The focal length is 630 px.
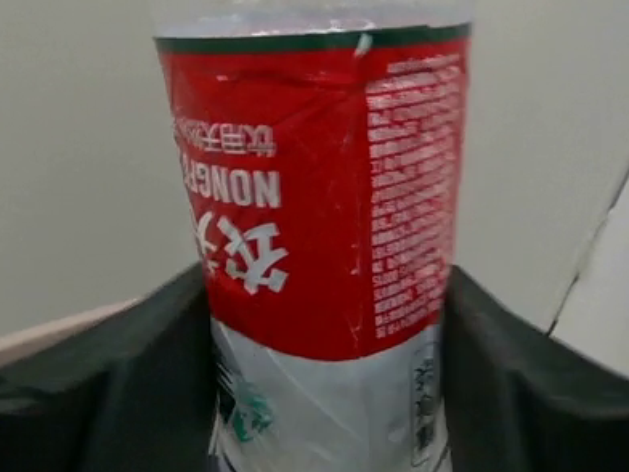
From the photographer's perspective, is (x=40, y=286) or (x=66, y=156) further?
(x=40, y=286)

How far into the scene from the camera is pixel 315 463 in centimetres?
12.7

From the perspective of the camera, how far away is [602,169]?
610mm

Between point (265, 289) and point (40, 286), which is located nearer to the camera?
point (265, 289)

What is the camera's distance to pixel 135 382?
0.090 m

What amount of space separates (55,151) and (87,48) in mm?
66

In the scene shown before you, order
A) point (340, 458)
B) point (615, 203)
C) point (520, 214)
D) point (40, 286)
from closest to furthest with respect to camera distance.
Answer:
point (340, 458) → point (40, 286) → point (520, 214) → point (615, 203)

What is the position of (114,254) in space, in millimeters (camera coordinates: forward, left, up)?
(441, 136, -12)

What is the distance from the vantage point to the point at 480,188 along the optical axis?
55.4 cm

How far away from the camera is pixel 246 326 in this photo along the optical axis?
118 millimetres

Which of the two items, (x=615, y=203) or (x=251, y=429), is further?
(x=615, y=203)

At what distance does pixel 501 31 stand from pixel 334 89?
43.4 cm

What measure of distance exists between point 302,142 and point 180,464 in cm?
6.0

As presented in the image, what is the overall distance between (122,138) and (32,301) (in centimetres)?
12.8

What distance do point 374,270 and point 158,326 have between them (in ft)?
0.123

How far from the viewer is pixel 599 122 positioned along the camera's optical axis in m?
0.576

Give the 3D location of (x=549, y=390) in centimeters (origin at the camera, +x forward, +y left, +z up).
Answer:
(7.3, -2.8, -1.8)

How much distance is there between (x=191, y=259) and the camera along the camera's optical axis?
0.468m

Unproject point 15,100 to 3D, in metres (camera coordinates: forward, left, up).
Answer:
(0.367, 0.170, 0.078)

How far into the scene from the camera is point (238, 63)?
97 mm

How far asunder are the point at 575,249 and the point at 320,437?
60.2 centimetres

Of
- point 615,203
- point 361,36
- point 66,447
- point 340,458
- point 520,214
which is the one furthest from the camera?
point 615,203

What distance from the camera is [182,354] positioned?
112 millimetres
